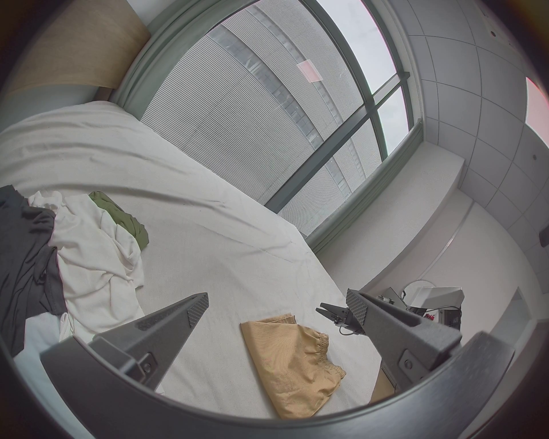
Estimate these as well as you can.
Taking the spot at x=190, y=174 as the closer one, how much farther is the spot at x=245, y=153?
19.2 inches behind.
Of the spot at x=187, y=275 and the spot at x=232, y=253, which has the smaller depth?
The spot at x=187, y=275 is in front.
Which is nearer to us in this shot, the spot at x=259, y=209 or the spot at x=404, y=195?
The spot at x=259, y=209 is closer.
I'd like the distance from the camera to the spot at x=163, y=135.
It's 31.2 inches away.
